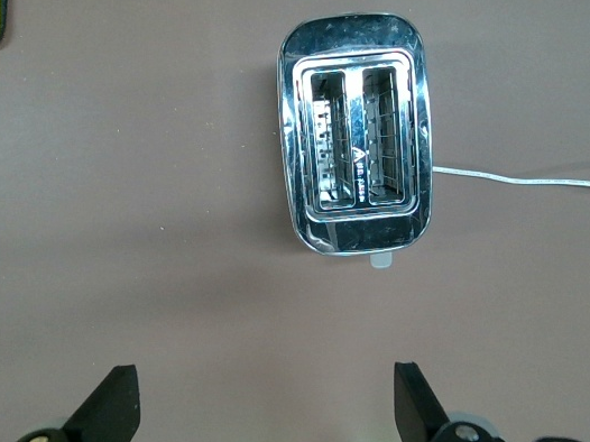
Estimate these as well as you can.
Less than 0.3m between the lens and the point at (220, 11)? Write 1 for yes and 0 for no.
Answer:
0
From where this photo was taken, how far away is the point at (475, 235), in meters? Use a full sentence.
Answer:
The camera sees the point at (475, 235) at a depth of 0.647m.
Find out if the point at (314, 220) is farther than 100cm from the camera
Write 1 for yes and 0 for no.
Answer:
0
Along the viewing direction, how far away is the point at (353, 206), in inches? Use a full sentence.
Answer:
The point at (353, 206) is at a depth of 18.1in.
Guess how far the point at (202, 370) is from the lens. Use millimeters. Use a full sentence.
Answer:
From where the picture was taken, the point at (202, 370) is about 686mm away.
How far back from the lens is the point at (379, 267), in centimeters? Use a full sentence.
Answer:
The depth of the point at (379, 267) is 65.4cm.
